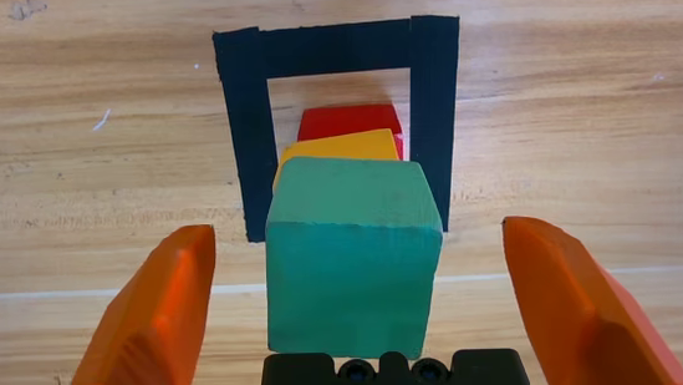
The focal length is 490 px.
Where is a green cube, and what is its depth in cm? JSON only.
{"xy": [353, 226], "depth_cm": 11.0}
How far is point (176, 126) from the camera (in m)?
0.225
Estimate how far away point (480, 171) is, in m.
0.231
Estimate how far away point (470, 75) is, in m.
0.210
